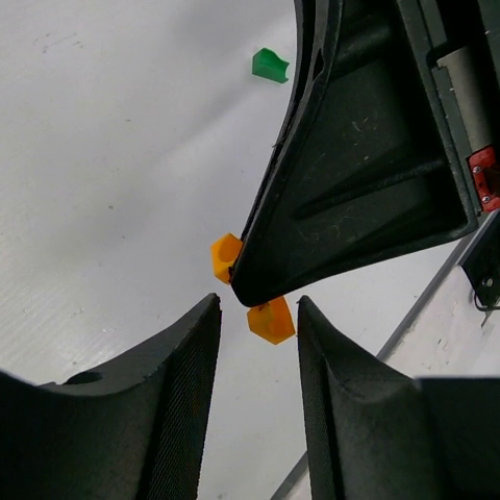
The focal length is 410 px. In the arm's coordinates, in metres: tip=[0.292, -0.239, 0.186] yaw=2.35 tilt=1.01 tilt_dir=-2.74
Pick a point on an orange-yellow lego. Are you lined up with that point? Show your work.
Orange-yellow lego: at (272, 321)
Spot straight below the gripper: (257, 301)
Gap right in the picture ≈ 0.004 m
Gap up in the picture ≈ -0.007 m
Picture right, in the arm's axes = (cos(yaw), sin(yaw)) = (cos(2.35), sin(2.35)) = (-0.703, 0.711)
Picture up, in the arm's axes = (-sin(yaw), cos(yaw)) = (-0.711, -0.703)
Move = gap right · picture right + gap up · picture up = 0.004 · (-0.703, 0.711) + (-0.007) · (-0.711, -0.703) = (0.002, 0.008) m
Goal = tip + move = (0.292, -0.239) + (0.002, 0.008) = (0.294, -0.231) m
Distance to move = √(0.002² + 0.008²) = 0.008 m
Lined up (within 0.02 m)? 0.008 < 0.02, so yes
